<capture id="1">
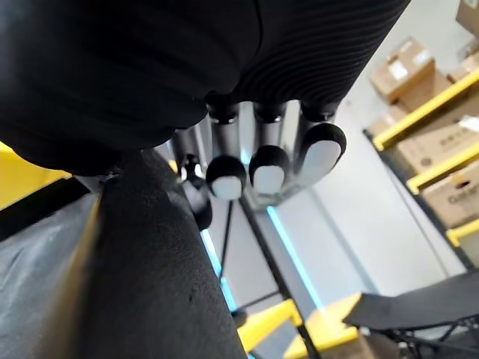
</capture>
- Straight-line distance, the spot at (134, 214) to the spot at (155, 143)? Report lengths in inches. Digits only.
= 0.9
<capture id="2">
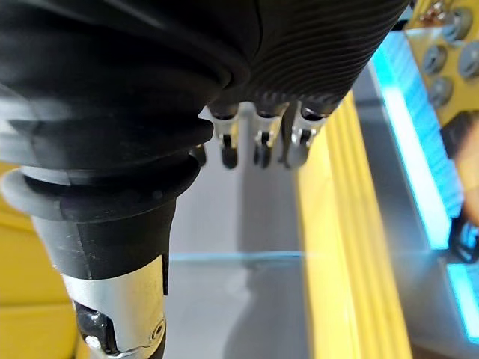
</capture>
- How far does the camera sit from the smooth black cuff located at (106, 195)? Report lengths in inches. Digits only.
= 2.3
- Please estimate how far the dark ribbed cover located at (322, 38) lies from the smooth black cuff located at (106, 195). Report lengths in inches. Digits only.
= 2.8
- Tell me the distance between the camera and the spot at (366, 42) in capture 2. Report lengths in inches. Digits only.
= 2.5
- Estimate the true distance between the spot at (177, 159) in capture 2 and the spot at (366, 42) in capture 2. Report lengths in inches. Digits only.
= 2.5
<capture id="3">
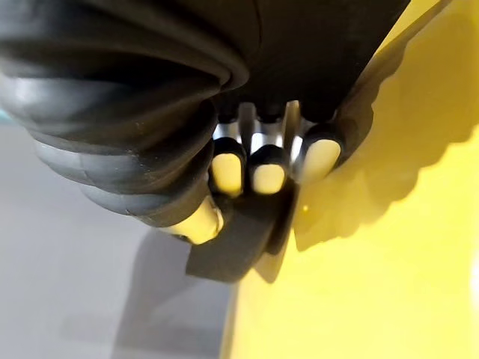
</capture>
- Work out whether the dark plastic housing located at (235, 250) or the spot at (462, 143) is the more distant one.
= dark plastic housing located at (235, 250)
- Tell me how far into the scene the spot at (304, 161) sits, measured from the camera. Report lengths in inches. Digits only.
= 4.2
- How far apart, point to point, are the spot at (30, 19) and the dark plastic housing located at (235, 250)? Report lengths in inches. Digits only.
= 4.7
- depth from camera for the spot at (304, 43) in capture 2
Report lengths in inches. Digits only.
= 2.5
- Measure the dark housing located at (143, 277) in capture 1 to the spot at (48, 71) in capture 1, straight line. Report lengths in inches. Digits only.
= 1.9
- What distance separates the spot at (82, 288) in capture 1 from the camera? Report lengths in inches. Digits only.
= 2.2
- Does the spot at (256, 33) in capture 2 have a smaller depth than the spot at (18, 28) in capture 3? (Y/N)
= N.
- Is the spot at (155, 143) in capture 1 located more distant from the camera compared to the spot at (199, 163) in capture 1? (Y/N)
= N.
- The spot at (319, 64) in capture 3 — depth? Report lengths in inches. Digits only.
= 2.8
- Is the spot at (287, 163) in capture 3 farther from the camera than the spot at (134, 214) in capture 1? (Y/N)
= Y.
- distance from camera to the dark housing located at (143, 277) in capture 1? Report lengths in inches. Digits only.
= 2.2
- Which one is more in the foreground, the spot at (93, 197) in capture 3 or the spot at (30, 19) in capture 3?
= spot at (30, 19) in capture 3
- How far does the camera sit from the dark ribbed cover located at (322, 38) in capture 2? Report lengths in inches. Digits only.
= 2.5
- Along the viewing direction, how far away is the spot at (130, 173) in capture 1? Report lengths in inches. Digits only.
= 3.2
